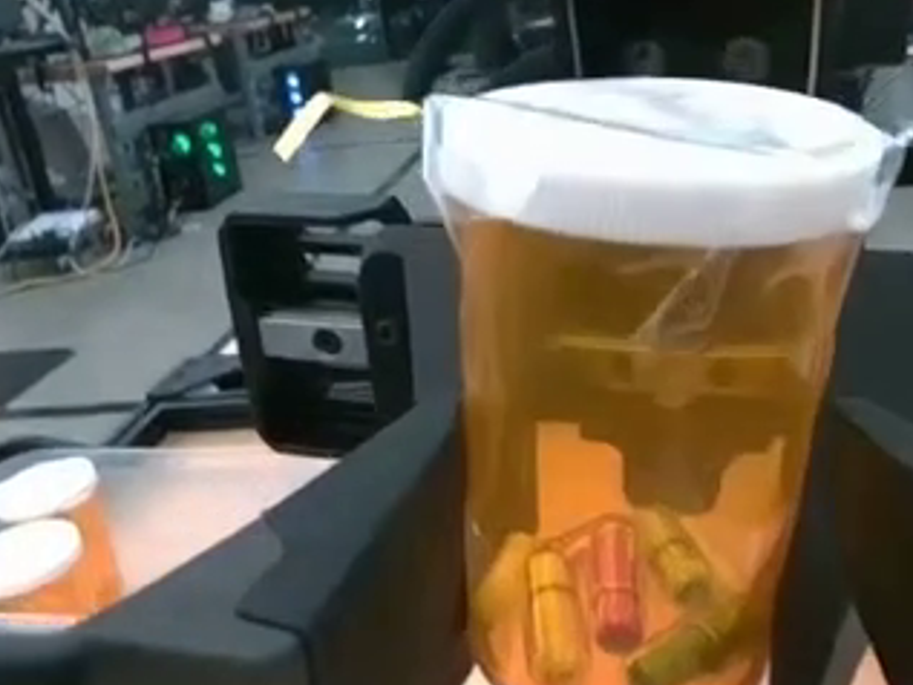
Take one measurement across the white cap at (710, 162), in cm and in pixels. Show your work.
Actual span: about 4.2 cm
Endpoints: (424, 162), (891, 162)
Span in pixels = 891 - 424 = 467 px
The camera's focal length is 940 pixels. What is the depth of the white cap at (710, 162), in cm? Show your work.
Depth = focal length * actual span / span in pixels = 940 * 4.2 / 467 = 8.5 cm
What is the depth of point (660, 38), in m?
0.161
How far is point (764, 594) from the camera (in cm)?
9.9
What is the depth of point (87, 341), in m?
3.206
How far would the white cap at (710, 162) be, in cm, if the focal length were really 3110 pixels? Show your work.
Depth = focal length * actual span / span in pixels = 3110 * 4.2 / 467 = 28.0 cm
